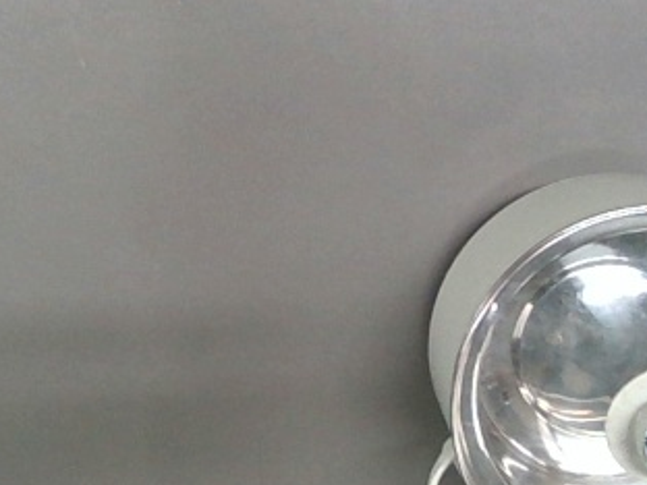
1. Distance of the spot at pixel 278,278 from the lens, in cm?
~61.2 cm
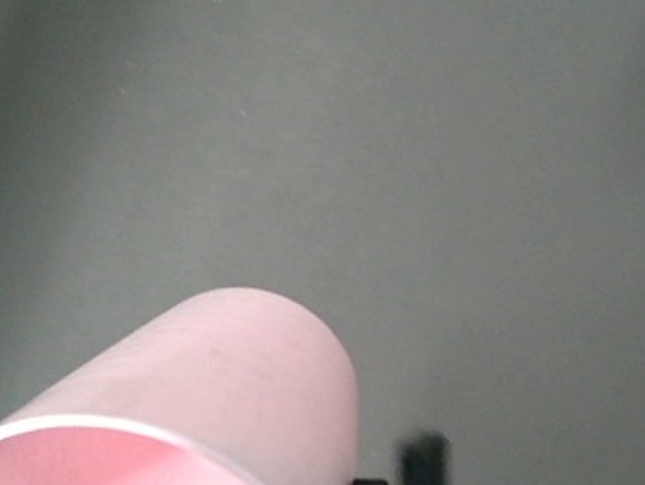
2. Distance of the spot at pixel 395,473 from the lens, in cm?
~67.5 cm
